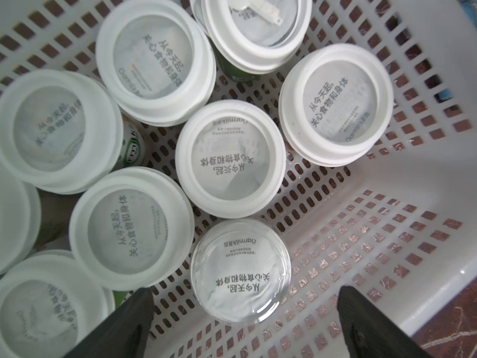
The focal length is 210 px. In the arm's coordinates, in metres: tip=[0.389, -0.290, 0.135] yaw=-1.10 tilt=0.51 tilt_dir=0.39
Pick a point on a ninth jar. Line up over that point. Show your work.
Ninth jar: pixel (239, 271)
Where the gripper would land: (241, 256)
Gap right in the picture ≈ -0.002 m
Gap up in the picture ≈ -0.010 m
Picture right, in the arm's axes = (cos(yaw), sin(yaw)) = (cos(-1.10), sin(-1.10)) = (0.454, -0.891)
Picture up, in the arm's axes = (-sin(yaw), cos(yaw)) = (0.891, 0.454)
Move = gap right × picture right + gap up × picture up = -0.002 × (0.454, -0.891) + (-0.010) × (0.891, 0.454) = (-0.010, -0.003) m
Target = tip + move = (0.389, -0.290) + (-0.010, -0.003) = (0.379, -0.293) m
Length of the move = √((-0.010)² + (-0.003)²) = 0.010 m
Lined up before moving (within 0.02 m)? 0.010 < 0.02, so yes
